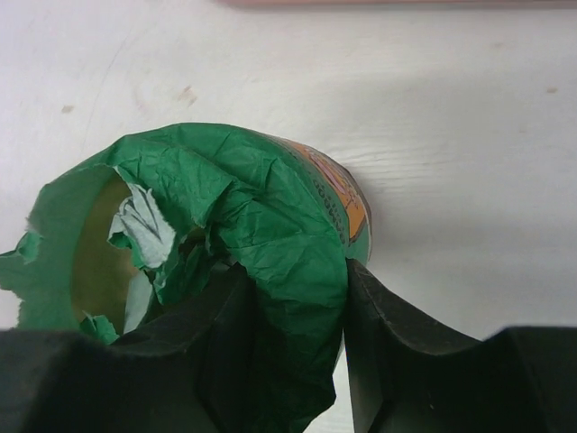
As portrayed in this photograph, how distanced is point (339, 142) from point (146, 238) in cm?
19.9

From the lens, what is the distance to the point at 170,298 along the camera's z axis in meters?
0.120

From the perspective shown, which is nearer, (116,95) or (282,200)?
(282,200)

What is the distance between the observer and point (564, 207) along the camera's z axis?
24.5 cm

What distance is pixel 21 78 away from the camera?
384mm

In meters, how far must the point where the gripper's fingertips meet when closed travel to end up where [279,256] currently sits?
0.040

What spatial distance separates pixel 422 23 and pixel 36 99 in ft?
1.155

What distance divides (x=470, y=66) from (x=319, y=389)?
24.2 centimetres

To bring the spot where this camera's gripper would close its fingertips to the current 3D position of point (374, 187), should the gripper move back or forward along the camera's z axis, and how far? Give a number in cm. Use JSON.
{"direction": "forward", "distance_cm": 13.3}

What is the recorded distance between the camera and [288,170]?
0.114 m

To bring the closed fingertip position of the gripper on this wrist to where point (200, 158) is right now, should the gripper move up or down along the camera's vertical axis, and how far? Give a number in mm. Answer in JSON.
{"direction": "up", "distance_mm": 35}

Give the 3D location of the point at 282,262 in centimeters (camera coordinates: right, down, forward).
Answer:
(-0.2, 1.3, 11.0)

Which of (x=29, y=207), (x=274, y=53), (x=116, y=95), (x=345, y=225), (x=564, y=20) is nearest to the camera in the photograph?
(x=345, y=225)

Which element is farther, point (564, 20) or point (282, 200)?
point (564, 20)

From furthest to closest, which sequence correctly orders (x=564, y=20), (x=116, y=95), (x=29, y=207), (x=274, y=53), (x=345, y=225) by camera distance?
1. (x=29, y=207)
2. (x=116, y=95)
3. (x=274, y=53)
4. (x=564, y=20)
5. (x=345, y=225)

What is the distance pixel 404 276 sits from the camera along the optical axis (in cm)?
27.8

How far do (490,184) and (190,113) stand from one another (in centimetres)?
23.8

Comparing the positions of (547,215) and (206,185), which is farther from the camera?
(547,215)

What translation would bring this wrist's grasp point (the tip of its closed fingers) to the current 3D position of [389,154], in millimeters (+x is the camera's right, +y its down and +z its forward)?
(69, -63, 130)

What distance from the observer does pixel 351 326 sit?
0.112 meters

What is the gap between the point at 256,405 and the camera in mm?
114

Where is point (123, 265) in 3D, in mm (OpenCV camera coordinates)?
(-59, 18, 142)

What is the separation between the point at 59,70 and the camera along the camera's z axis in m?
0.370

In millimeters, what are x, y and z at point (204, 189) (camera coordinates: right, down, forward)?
(-23, -7, 111)

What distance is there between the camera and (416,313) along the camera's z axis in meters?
0.088

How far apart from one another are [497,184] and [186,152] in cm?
22.3

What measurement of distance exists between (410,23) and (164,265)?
0.250 meters
